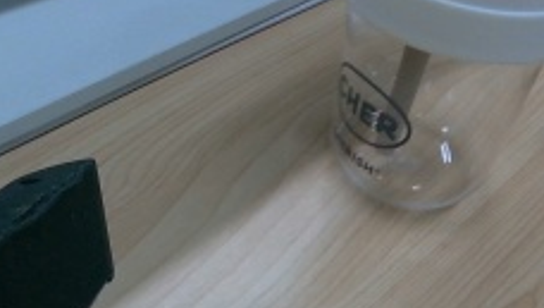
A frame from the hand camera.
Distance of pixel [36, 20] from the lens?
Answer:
Roughly 27.5 cm from the viewpoint.
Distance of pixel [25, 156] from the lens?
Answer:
Roughly 23.2 cm from the viewpoint.
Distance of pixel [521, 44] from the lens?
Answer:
Roughly 14.5 cm from the viewpoint.
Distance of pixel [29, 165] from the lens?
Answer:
Roughly 22.8 cm from the viewpoint.
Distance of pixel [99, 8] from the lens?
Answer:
Roughly 28.7 cm from the viewpoint.
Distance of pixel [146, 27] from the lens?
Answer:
Roughly 27.8 cm from the viewpoint.
